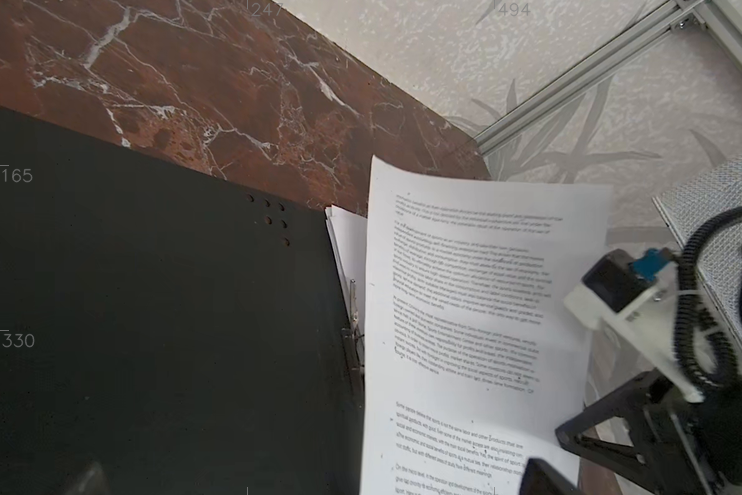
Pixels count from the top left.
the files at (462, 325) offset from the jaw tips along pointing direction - 220 millimeters
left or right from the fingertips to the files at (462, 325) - Right
